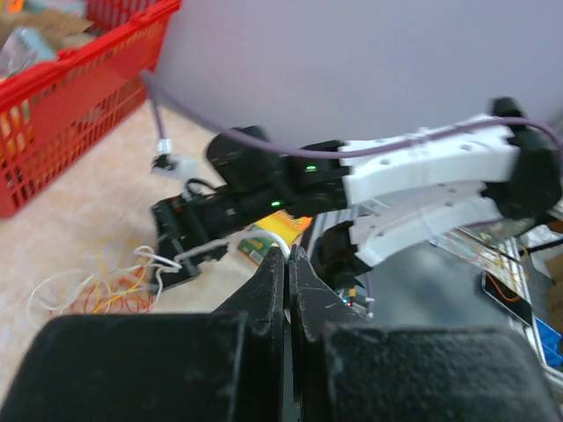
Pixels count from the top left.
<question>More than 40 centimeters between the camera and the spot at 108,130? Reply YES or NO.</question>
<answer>YES</answer>
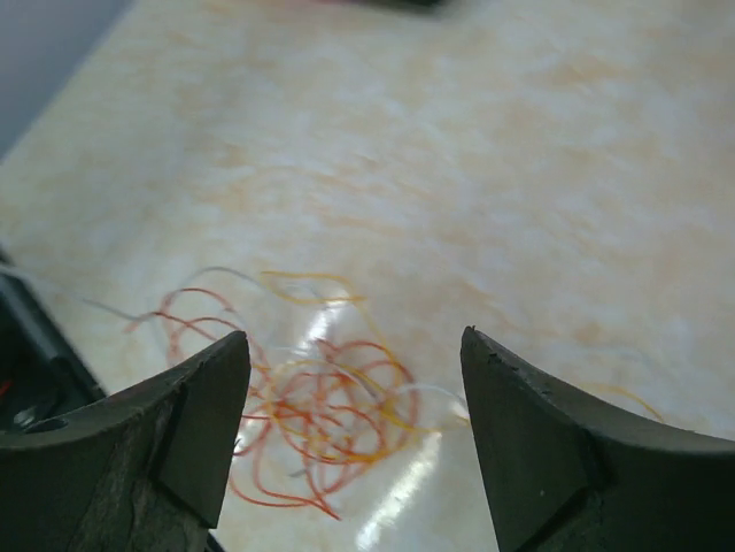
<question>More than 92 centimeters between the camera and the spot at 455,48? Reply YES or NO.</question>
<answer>NO</answer>
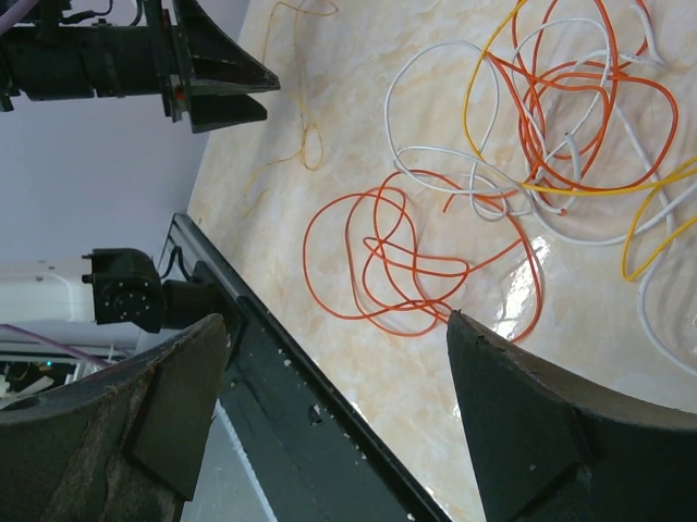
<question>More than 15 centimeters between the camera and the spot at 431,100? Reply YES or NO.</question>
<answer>YES</answer>
